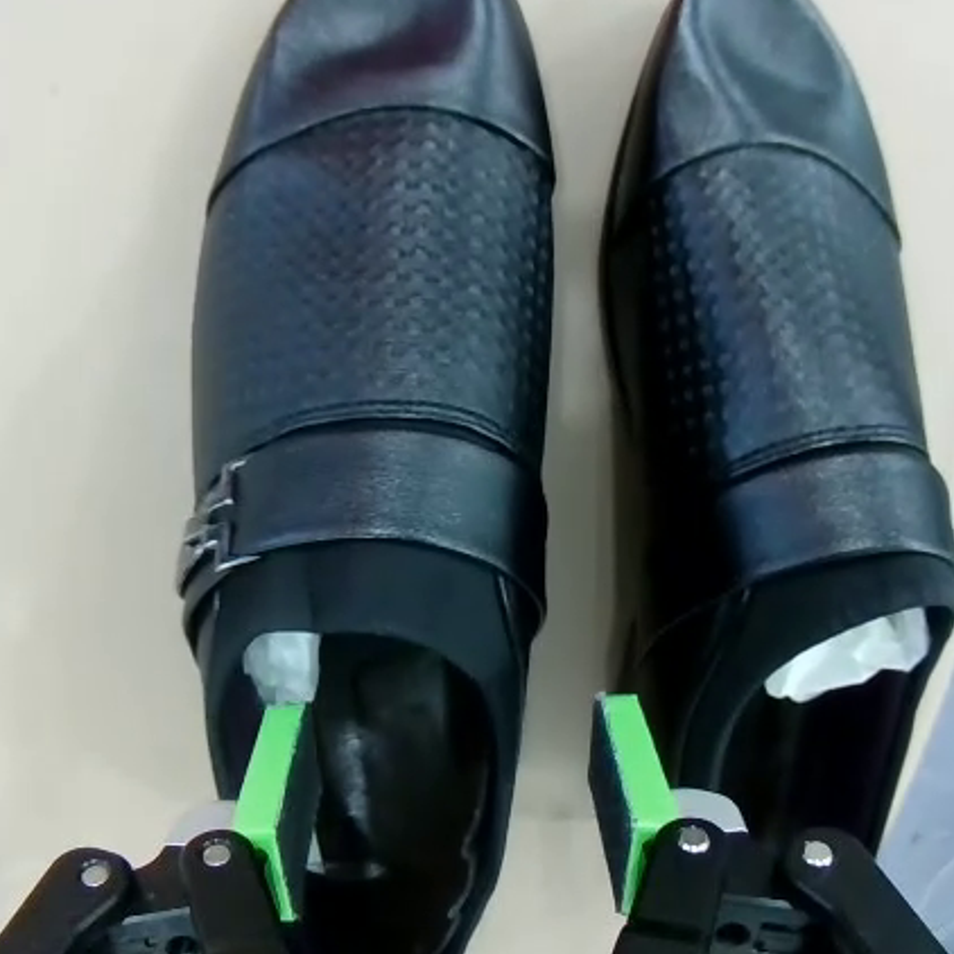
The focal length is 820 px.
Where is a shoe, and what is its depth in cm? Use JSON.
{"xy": [360, 577], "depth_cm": 13.8}
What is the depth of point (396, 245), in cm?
16.4
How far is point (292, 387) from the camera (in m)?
0.16
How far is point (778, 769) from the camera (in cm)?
20.6
